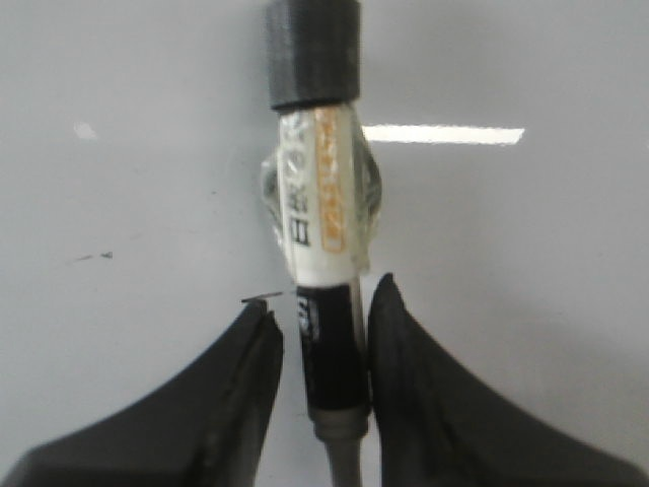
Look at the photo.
Query: What depth does the camera see the spot at (227, 193) at in cm? Number only.
Result: 13.1
Query: From where this photo was taken, how far away is the spot at (11, 30) in cm? Number only.
Result: 12.4
Query: Tell me the distance from the camera to the spot at (450, 218). Give it in cm. Number only.
Result: 13.5
Query: How far is the spot at (172, 126) from where the picture was taken in cm? Number only.
Result: 12.9
